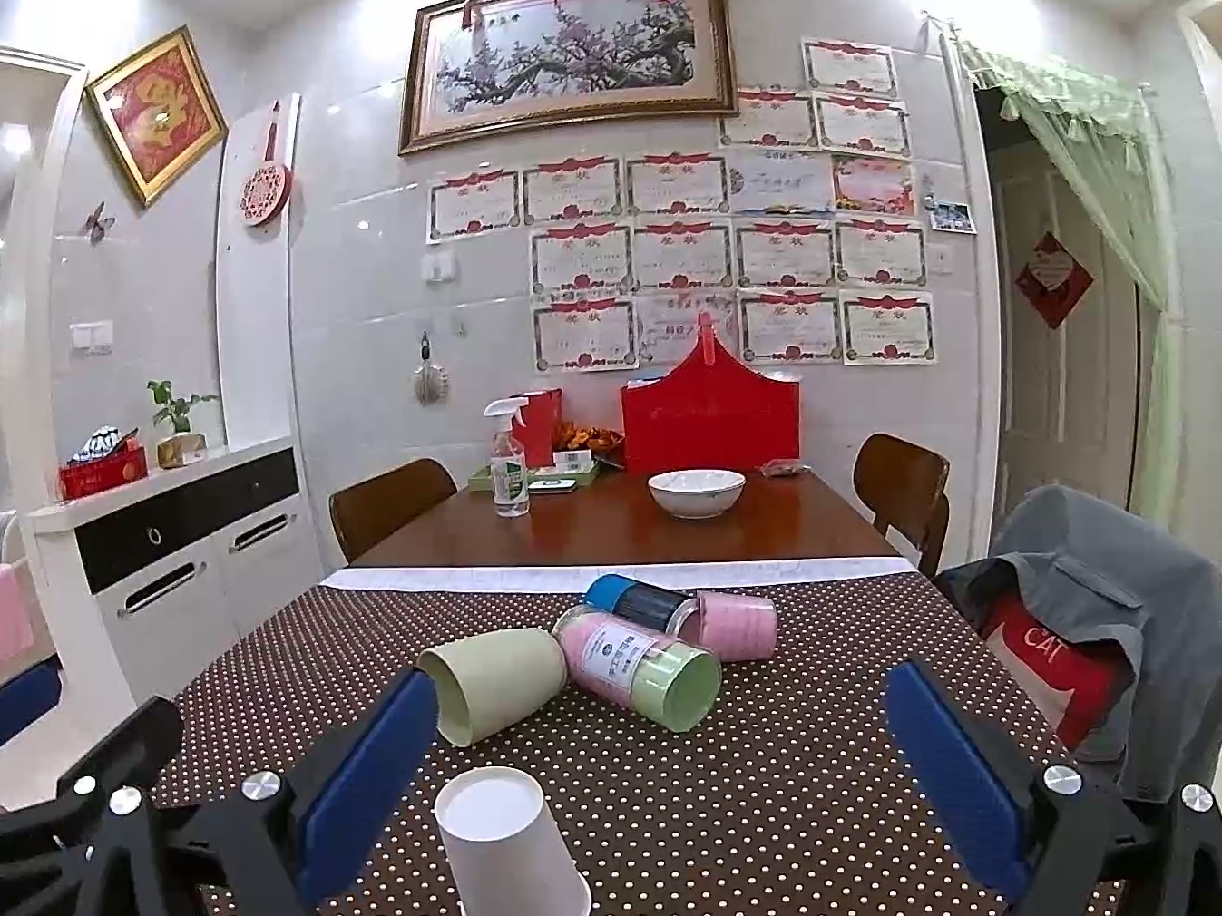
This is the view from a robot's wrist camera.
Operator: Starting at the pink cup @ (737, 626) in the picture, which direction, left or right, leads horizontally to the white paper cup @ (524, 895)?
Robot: left
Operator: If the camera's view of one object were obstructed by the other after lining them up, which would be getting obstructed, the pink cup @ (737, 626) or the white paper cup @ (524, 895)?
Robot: the pink cup
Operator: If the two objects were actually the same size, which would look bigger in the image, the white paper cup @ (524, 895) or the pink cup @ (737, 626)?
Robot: the white paper cup
